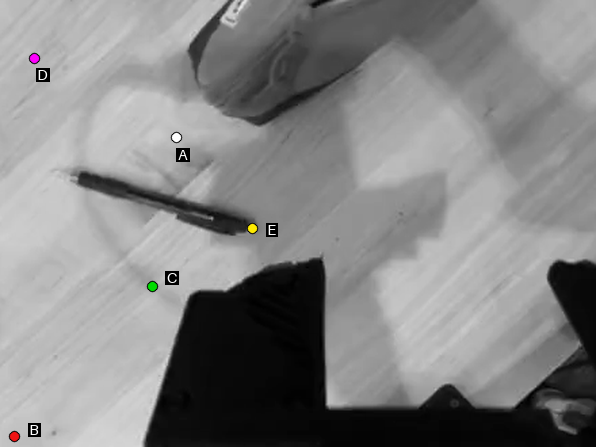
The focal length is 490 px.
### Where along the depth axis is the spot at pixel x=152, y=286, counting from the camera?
0.400 meters

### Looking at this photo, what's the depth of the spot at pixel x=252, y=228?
0.401 meters

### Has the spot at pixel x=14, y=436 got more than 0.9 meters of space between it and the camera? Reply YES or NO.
NO

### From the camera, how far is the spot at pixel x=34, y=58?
0.362 meters

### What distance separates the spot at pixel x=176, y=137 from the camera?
0.382 meters

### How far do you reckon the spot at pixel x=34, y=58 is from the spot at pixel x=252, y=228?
0.195 meters

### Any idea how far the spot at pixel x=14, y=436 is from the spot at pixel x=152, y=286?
0.166 meters

